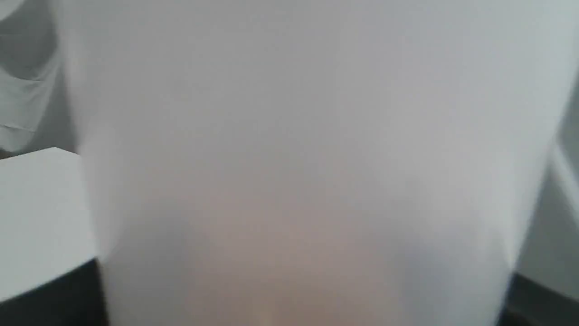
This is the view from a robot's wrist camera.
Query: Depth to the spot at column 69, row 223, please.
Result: Approximately 19.6 inches.
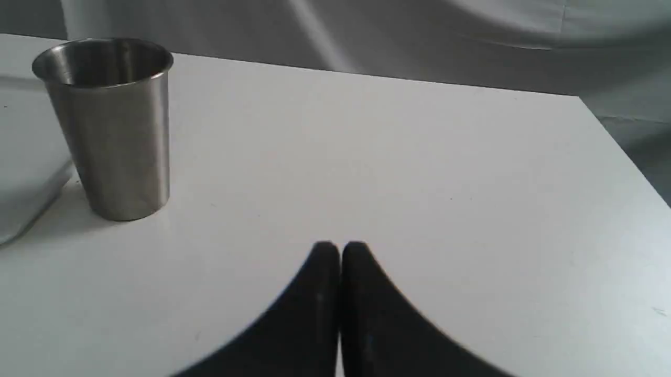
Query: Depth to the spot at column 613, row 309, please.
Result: Approximately 13.0 inches.
